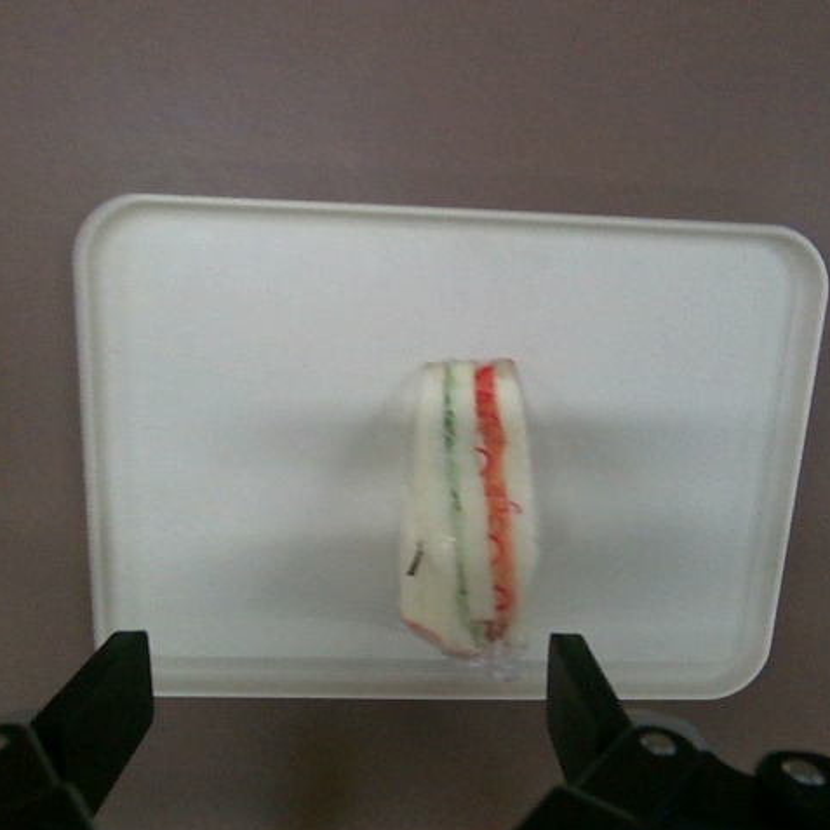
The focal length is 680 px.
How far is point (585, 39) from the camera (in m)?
0.324
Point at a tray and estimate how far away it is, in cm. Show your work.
Pixel: (258, 334)
Opposite edges: (84, 442), (796, 474)
Apparent size = √((796 - 84)² + (474 - 442)²) = 713 px
Real size ≈ 38.5 cm
Depth = focal length · real size / apparent size = 680 · 38.5 / 713 = 36.7 cm
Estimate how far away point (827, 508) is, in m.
0.378
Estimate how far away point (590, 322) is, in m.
0.350
